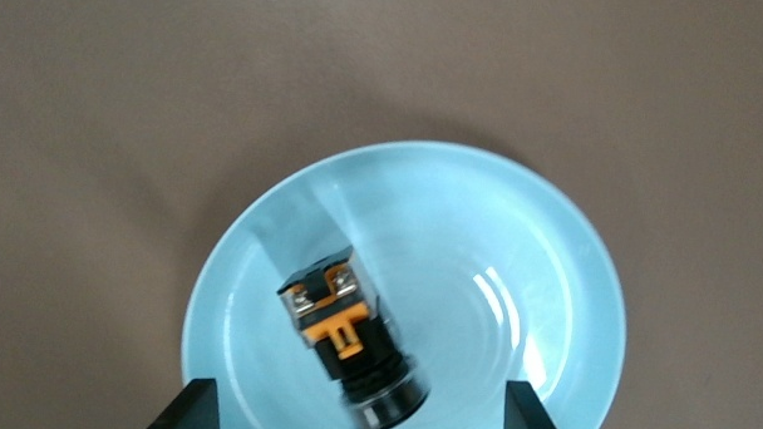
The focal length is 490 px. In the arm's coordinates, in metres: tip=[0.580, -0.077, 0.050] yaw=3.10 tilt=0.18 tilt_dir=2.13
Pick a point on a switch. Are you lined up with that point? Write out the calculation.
Switch: pixel (348, 340)
Going straight down, the gripper lands at: (359, 378)
Gap right in the image ≈ -0.004 m
Gap up in the image ≈ 0.015 m
Image right, in the arm's axes = (cos(yaw), sin(yaw)) = (cos(3.10), sin(3.10)) = (-0.999, 0.042)
Image up, in the arm's axes = (-sin(yaw), cos(yaw)) = (-0.042, -0.999)
Move = gap right * image right + gap up * image up = -0.004 * (-0.999, 0.042) + 0.015 * (-0.042, -0.999) = (0.003, -0.015) m
Target = tip + move = (0.580, -0.077) + (0.003, -0.015) = (0.583, -0.092) m
Distance to move = sqrt(0.003^2 + (-0.015)^2) = 0.015 m
Lined up (within 0.02 m)? 0.015 < 0.02, so yes
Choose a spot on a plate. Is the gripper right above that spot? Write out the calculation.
Plate: pixel (551, 243)
Going straight down, the gripper lands at: (359, 378)
Gap right in the image ≈ 0.085 m
Gap up in the image ≈ 0.040 m
Image right, in the arm's axes = (cos(yaw), sin(yaw)) = (cos(3.10), sin(3.10)) = (-0.999, 0.042)
Image up, in the arm's axes = (-sin(yaw), cos(yaw)) = (-0.042, -0.999)
Move = gap right * image right + gap up * image up = 0.085 * (-0.999, 0.042) + 0.040 * (-0.042, -0.999) = (-0.087, -0.036) m
Target = tip + move = (0.580, -0.077) + (-0.087, -0.036) = (0.493, -0.113) m
Distance to move = sqrt((-0.087)^2 + (-0.036)^2) = 0.094 m
Lined up (within 0.02 m)? 0.094 >= 0.02, so no
